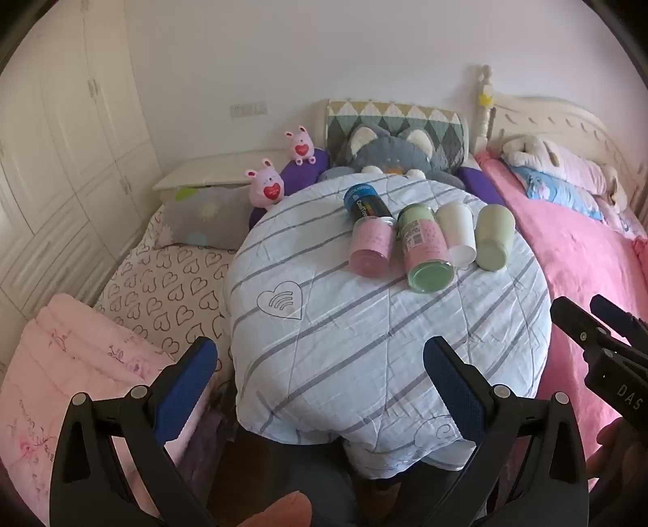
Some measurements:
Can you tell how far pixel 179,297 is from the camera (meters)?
Looks like 0.915 meters.
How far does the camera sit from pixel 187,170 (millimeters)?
Somewhere near 1414 millimeters.
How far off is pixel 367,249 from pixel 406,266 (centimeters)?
Best guess: 5.9 centimeters.
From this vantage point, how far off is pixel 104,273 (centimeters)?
It's about 128.5 centimeters away.
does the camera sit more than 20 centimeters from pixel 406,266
Yes.
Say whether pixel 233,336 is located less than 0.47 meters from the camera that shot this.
Yes.
